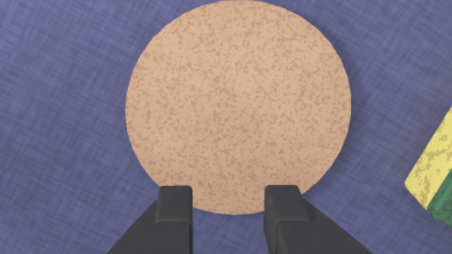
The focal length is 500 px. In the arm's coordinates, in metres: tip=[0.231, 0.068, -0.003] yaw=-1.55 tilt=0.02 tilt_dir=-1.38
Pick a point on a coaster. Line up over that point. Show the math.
Coaster: at (238, 104)
Going straight down, the gripper lands at: (211, 120)
Offset right in the image: about 0.011 m
Offset up in the image: about 0.007 m
Image right, in the arm's axes = (cos(yaw), sin(yaw)) = (cos(-1.55), sin(-1.55)) = (0.021, -1.000)
Image up, in the arm's axes = (-sin(yaw), cos(yaw)) = (1.000, 0.021)
Move = offset right * image right + offset up * image up = 0.011 * (0.021, -1.000) + 0.007 * (1.000, 0.021) = (0.007, -0.011) m
Target = tip + move = (0.231, 0.068) + (0.007, -0.011) = (0.238, 0.057) m
Length of the move = sqrt(0.007^2 + (-0.011)^2) = 0.013 m
Already lined up (within 0.02 m)? 0.013 < 0.02, so yes
